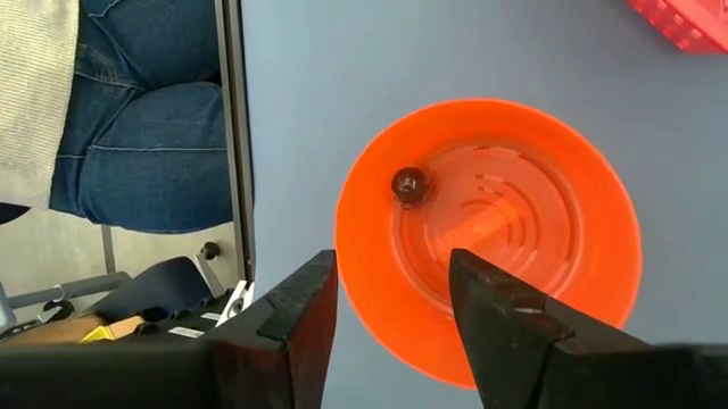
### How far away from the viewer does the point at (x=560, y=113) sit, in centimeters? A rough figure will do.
roughly 16 cm

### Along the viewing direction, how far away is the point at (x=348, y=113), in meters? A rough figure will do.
roughly 0.21 m

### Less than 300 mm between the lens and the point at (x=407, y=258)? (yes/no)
yes

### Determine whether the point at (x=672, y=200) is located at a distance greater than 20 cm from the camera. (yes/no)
no

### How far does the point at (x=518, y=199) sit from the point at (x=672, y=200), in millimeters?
roughly 59 mm

